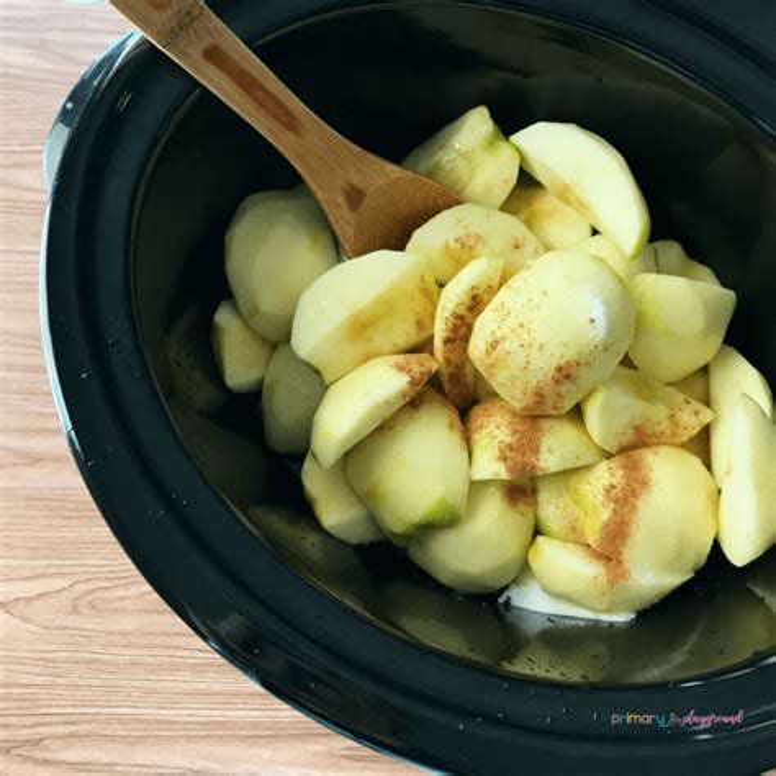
What depth does the camera see the apple wedge located at (554, 333) at? Report lengths in m.
Answer:
roughly 0.646 m
What depth does the camera see the slow cooker handle located at (82, 100) at? Report lengths in m.
Answer:
roughly 0.641 m
What is the direct line distance between the slow cooker handle located at (82, 100) and the apple wedge located at (554, 333)? Report lengths in m.
Answer:
roughly 0.202 m
